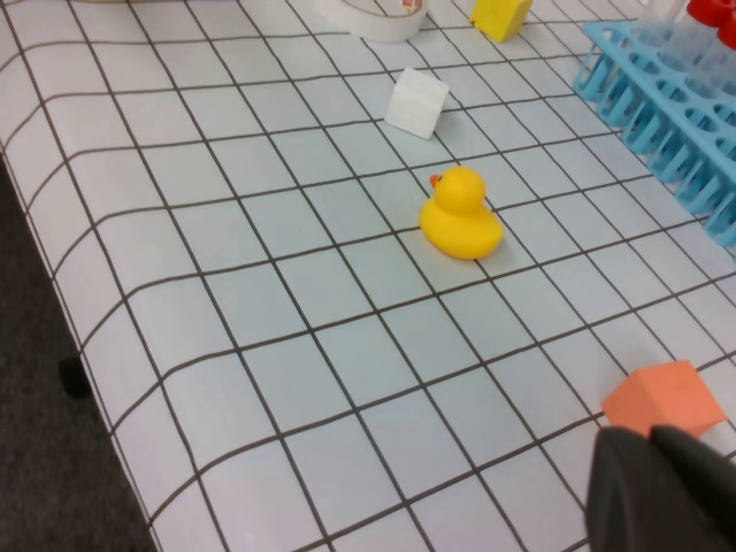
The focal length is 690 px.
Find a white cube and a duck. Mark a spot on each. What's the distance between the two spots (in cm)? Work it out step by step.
White cube: pixel (416, 102), depth ≈ 46.2 cm
Duck: pixel (460, 214), depth ≈ 40.1 cm
Difference across the image ≈ 8.3 cm
Depth difference = 46.2 - 40.1 = 6.1 cm
Distance = √(difference across the image² + depth difference²) = √(8.3² + 6.1²) = 10.3 cm
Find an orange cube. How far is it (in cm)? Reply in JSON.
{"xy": [667, 397], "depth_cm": 33.6}
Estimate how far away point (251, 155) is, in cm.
42.0
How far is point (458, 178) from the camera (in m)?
0.396
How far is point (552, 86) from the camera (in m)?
0.572
